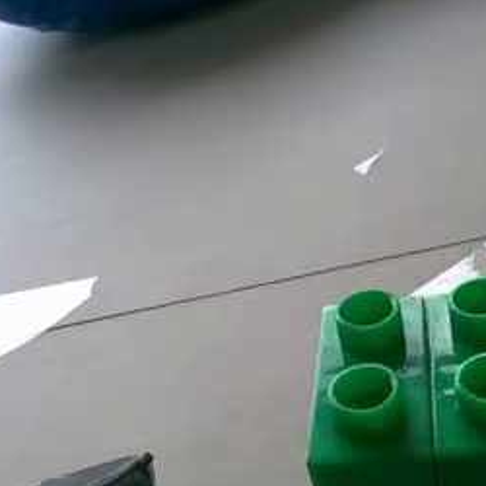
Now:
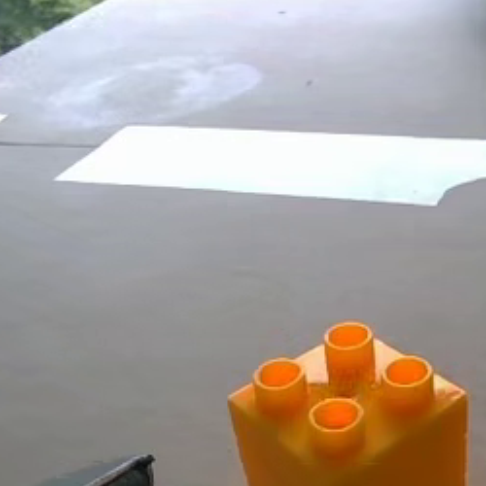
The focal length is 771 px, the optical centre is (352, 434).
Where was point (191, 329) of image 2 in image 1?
out of view
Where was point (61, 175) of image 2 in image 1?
out of view
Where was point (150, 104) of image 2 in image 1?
out of view
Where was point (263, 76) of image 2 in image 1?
out of view
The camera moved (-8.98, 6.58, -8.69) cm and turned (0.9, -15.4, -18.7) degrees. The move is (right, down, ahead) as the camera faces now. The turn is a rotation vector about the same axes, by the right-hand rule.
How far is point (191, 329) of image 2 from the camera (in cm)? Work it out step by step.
Same point in image 1: out of view, so can't triangulate
Estimated depth ≈ 23.9 cm
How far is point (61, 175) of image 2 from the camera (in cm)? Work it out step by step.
Same point in image 1: out of view, so can't triangulate
Estimated depth ≈ 35.0 cm
